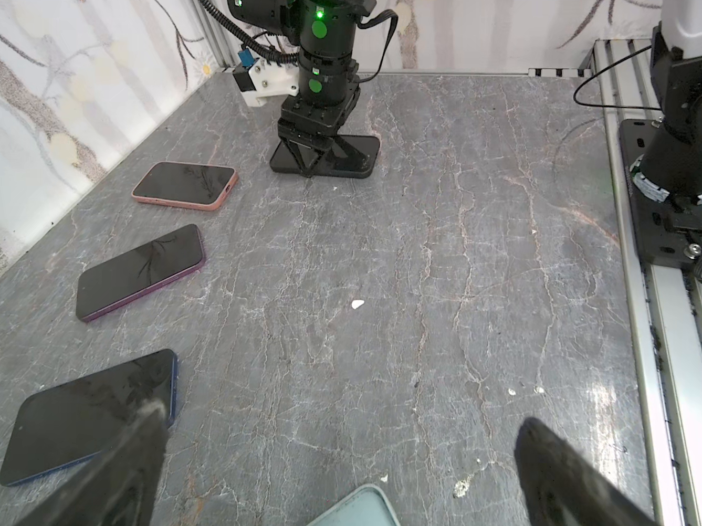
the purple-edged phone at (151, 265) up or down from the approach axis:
down
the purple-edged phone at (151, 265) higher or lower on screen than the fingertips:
higher
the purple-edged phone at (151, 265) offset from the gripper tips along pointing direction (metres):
0.296
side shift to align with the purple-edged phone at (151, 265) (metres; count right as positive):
-0.219
